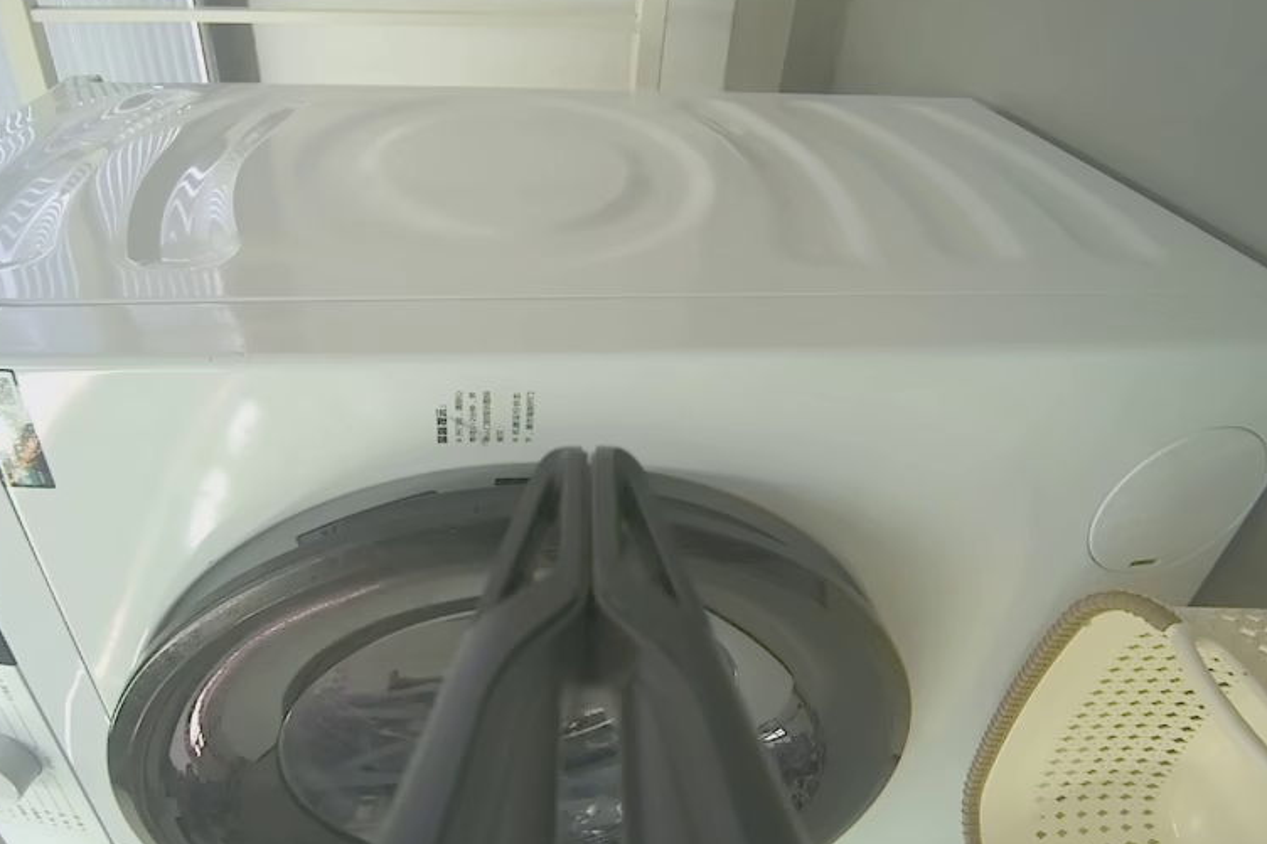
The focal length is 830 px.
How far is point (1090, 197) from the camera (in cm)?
59.9
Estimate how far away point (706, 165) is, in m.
0.619
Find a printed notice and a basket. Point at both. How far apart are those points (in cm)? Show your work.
Printed notice: pixel (489, 416), depth ≈ 40.0 cm
Basket: pixel (1237, 790), depth ≈ 53.1 cm
Gap across the image ≈ 55.0 cm
Depth gap = 53.1 − 40.0 = 13.1 cm
Total distance = √(gap across the image² + depth gap²) = √(55.0² + 13.1²) = 56.5 cm
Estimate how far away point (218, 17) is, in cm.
121.0
